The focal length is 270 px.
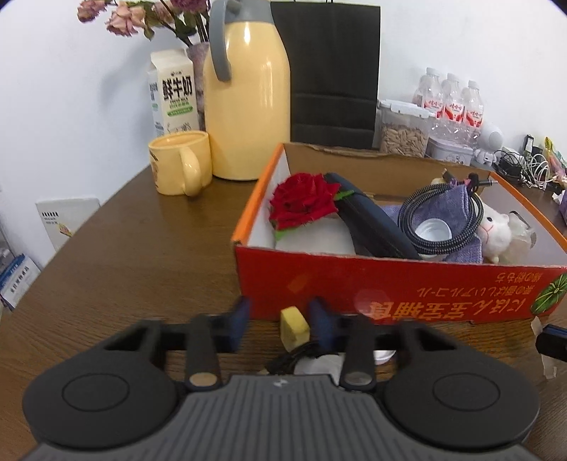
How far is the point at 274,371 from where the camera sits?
146 mm

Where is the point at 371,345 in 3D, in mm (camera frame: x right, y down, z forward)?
(28, 35, 76)

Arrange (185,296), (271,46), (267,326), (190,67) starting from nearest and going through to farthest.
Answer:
(267,326) < (185,296) < (271,46) < (190,67)

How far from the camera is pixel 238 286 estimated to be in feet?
0.734

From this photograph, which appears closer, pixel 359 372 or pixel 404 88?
pixel 359 372

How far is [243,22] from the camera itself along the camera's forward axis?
283mm

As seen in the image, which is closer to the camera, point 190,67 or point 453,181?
point 453,181

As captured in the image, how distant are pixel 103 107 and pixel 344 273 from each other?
790 mm

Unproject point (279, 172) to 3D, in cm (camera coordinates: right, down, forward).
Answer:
(-0.2, -7.2, 29.3)

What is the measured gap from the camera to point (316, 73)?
43.2 cm

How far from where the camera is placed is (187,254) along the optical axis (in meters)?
0.258

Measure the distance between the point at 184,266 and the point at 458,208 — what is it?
0.875 ft

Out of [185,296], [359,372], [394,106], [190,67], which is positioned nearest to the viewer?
[359,372]

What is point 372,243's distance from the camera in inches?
7.19

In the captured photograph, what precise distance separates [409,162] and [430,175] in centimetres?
3.9

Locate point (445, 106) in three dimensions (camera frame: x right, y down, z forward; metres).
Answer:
(0.385, -0.308, 0.483)

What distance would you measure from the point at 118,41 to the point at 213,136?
49.8 cm

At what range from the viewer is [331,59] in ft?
1.345

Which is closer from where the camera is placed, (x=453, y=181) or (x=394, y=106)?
(x=453, y=181)

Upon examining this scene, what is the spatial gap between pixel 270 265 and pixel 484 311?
0.581ft

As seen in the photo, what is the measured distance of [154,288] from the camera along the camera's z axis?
0.218 meters

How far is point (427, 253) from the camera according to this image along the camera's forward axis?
20.6 centimetres

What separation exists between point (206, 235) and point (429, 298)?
0.228m
